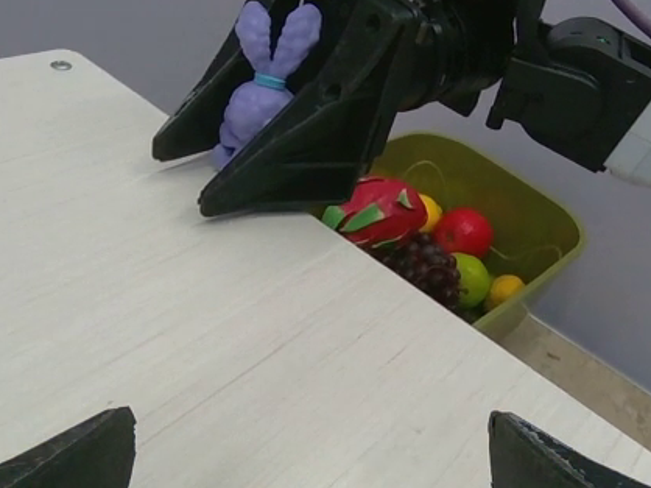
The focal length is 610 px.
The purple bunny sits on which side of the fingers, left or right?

Left

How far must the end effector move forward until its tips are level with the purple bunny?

Around 18.0 centimeters

